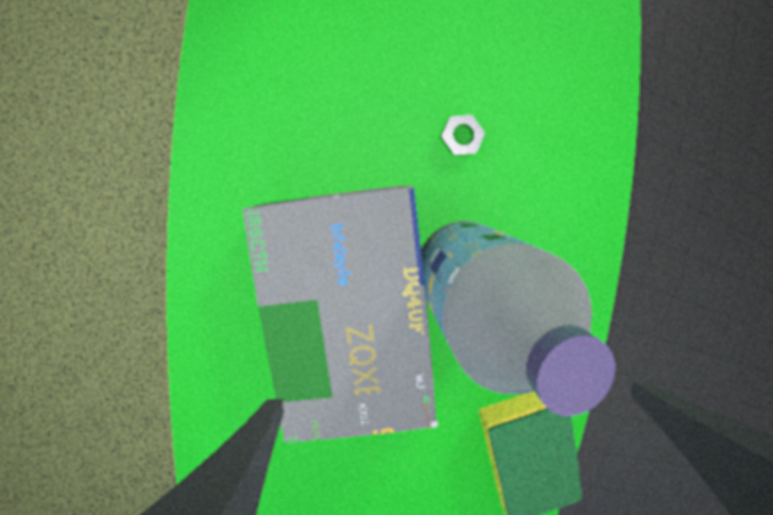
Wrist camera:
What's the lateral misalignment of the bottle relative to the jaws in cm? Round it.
right: 3
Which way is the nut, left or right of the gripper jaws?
right
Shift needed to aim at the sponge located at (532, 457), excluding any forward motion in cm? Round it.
right: 10 / down: 14
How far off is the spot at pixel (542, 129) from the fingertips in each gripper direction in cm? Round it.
right: 10 / up: 10 / forward: 23
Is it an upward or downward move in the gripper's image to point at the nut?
up
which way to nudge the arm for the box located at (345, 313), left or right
left
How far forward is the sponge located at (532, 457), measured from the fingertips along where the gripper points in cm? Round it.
19
